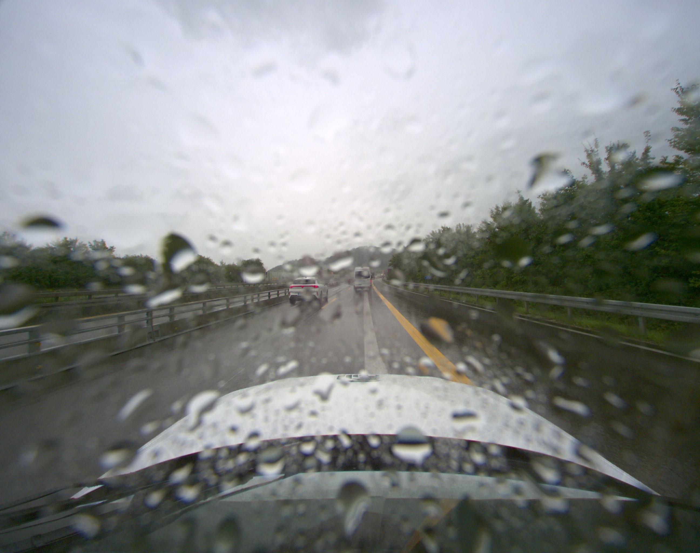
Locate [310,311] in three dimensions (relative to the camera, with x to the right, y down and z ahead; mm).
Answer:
(-2392, 1947, 14127)

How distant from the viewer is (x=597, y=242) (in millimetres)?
11267

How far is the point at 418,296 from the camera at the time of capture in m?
23.7

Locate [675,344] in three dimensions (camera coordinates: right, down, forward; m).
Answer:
(6.67, 1.43, 5.45)

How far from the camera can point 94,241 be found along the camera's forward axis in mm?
39386

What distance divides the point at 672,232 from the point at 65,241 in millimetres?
55605

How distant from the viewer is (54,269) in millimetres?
31813

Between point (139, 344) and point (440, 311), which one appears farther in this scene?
point (440, 311)

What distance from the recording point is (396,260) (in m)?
72.6

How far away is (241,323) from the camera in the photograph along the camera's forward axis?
34.0 ft

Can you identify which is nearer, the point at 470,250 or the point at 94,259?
the point at 470,250

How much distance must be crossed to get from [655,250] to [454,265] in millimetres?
17490

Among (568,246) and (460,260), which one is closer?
(568,246)

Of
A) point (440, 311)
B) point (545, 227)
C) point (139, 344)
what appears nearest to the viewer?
point (139, 344)

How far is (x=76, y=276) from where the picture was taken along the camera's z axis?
34.0 m

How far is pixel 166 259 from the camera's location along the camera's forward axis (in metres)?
52.9

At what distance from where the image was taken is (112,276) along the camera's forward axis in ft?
128

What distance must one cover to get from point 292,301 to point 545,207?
15607 mm

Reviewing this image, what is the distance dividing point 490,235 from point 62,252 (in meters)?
50.0

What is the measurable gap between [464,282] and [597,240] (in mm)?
13967

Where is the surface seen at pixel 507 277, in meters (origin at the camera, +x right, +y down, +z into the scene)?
(10.40, 0.17, 17.80)

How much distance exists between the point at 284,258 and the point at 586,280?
46.9 ft

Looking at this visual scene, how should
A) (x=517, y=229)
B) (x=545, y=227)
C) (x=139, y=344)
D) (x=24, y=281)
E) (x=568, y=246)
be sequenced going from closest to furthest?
(x=139, y=344), (x=568, y=246), (x=545, y=227), (x=517, y=229), (x=24, y=281)
